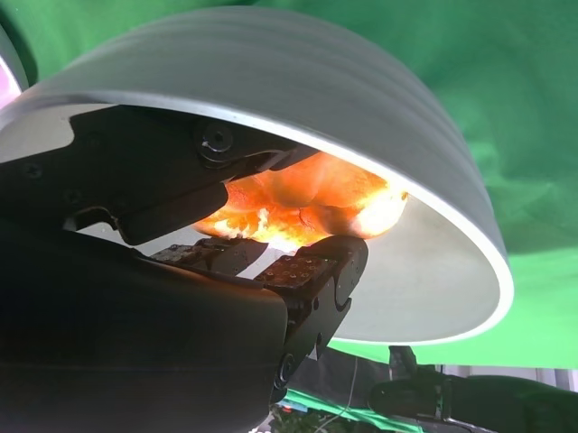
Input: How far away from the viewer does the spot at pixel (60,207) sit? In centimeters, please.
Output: 6
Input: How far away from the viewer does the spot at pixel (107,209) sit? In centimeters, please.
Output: 7
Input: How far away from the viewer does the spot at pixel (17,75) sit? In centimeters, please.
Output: 19
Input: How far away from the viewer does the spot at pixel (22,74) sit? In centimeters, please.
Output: 20
